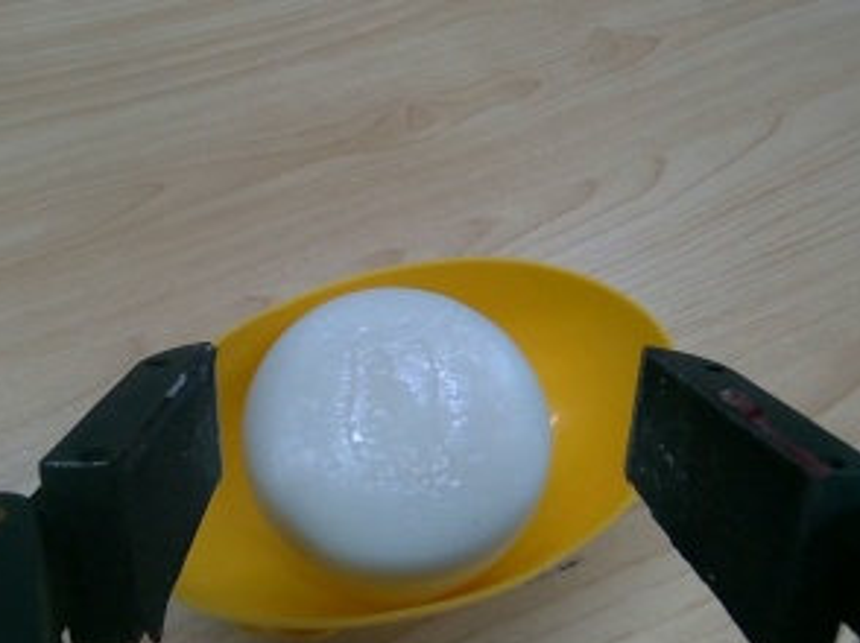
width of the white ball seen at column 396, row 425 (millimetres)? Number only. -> 62
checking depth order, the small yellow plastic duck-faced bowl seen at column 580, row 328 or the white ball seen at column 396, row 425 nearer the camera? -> white ball
